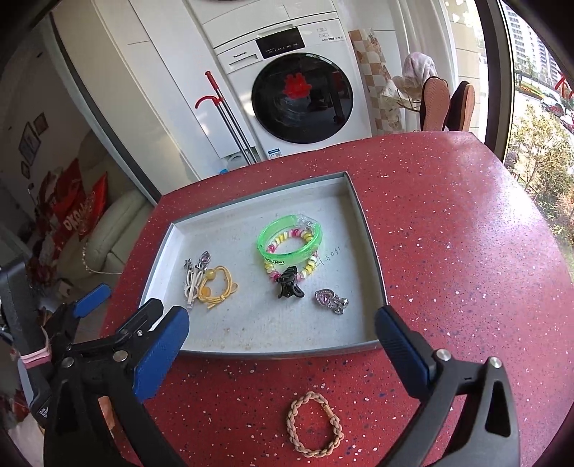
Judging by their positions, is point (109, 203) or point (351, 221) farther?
point (109, 203)

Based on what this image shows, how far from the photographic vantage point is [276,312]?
0.711 ft

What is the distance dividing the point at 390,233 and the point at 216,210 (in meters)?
0.245

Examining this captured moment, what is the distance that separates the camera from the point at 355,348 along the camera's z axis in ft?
0.493

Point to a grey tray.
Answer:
(273, 350)

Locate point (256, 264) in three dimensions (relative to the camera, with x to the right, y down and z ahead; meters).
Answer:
(-0.029, 0.023, 0.264)

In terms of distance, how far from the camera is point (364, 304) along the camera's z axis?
189mm

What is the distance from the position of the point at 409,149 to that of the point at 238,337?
383 mm

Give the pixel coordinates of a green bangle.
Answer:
(289,241)

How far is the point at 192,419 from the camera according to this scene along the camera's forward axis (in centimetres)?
16.7

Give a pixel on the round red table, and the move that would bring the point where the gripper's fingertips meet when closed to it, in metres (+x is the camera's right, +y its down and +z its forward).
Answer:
(466,252), offset (0.201, -0.029, 0.047)

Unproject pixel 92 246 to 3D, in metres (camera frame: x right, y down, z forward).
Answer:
(-0.887, 0.006, 0.757)

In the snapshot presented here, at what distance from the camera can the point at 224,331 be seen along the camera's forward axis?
222 millimetres

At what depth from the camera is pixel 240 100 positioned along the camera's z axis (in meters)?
0.909

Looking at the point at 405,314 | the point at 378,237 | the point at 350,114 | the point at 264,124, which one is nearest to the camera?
the point at 405,314

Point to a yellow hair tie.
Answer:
(215,284)

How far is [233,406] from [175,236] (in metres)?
0.279

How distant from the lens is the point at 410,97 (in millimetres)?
595

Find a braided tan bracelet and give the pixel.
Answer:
(316, 424)

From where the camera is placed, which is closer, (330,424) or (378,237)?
(330,424)

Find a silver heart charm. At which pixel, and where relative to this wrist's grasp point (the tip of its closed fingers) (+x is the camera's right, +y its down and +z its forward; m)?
[330, 300], offset (0.046, 0.015, 0.071)

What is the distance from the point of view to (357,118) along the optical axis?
95.8 centimetres

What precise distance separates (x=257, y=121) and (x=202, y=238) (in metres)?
0.917
